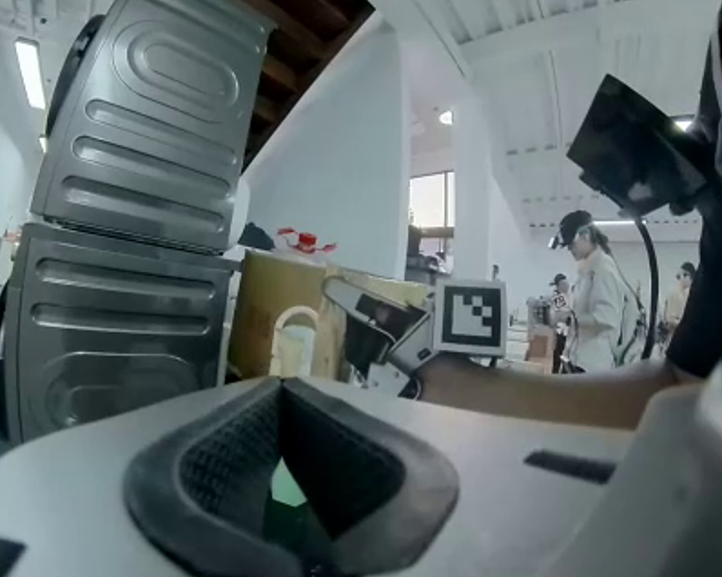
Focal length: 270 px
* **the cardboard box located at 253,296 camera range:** 94.1 centimetres
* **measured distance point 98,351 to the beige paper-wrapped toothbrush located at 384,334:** not found
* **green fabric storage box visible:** no
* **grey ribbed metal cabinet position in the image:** 138,262
